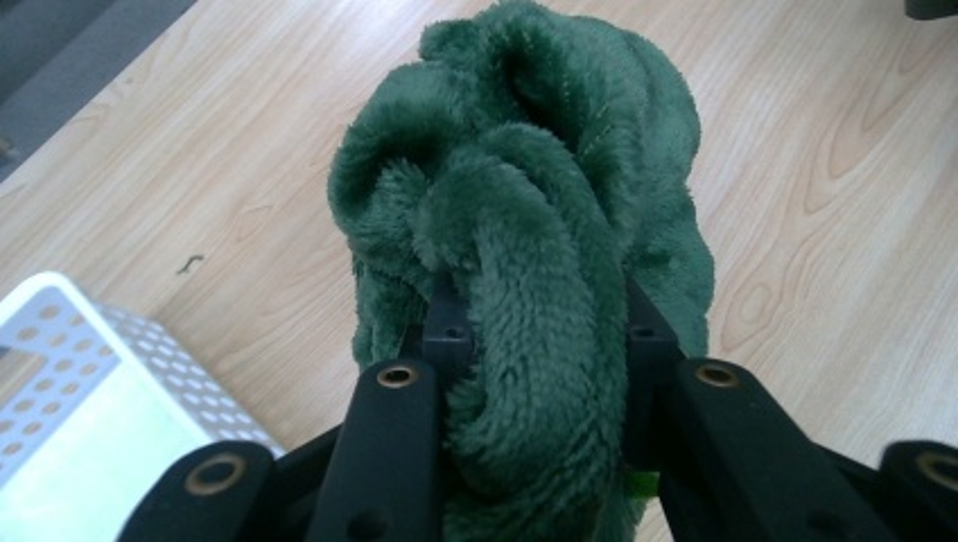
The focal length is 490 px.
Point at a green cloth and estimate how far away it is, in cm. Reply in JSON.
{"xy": [514, 161], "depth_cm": 8.4}
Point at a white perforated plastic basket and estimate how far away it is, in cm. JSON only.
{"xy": [114, 405], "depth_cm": 29.3}
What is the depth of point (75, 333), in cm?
26.6
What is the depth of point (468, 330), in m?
0.080
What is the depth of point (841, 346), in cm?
25.7
